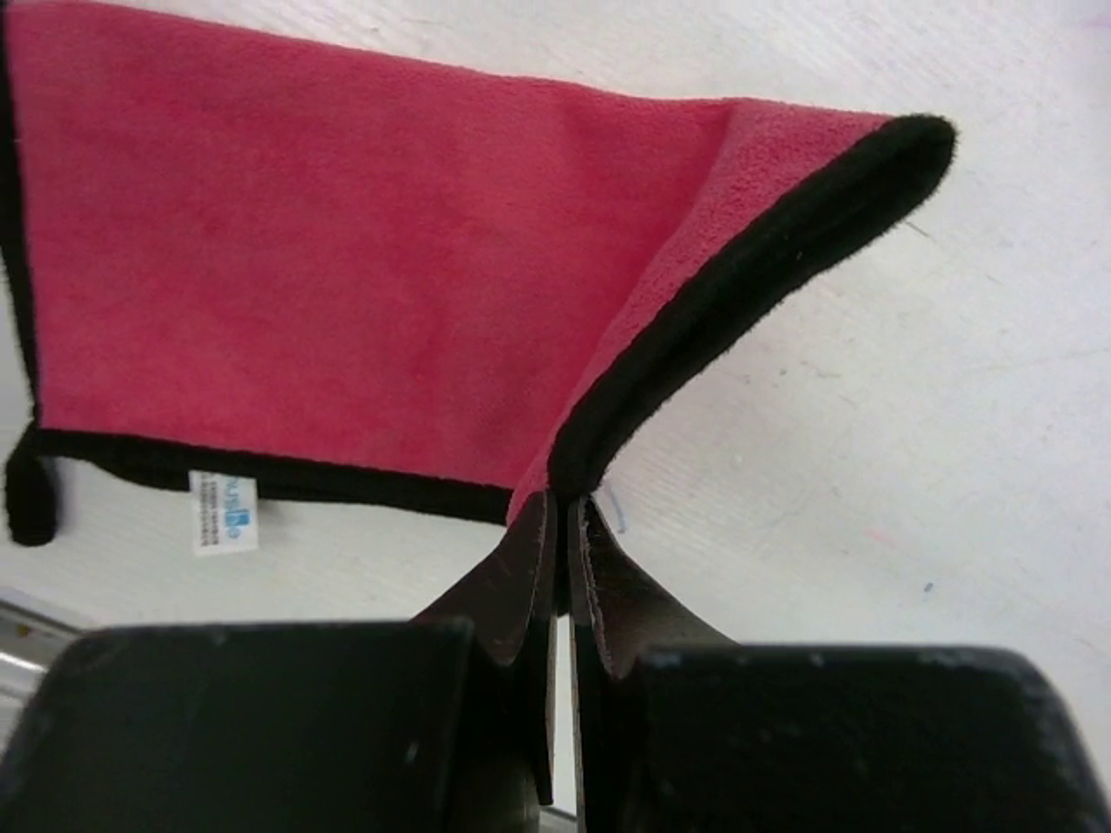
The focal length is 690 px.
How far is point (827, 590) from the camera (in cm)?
27.3
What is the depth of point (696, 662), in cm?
3.3
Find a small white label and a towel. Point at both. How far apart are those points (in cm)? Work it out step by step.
Small white label: pixel (226, 502), depth: about 24.3 cm
Towel: pixel (318, 269), depth: about 21.8 cm
Difference across the image: about 8.8 cm
Depth difference = 24.3 - 21.8 = 2.5 cm
Distance = sqrt(difference across the image^2 + depth difference^2) = sqrt(8.8^2 + 2.5^2) = 9.1 cm
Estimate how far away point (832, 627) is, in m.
0.279
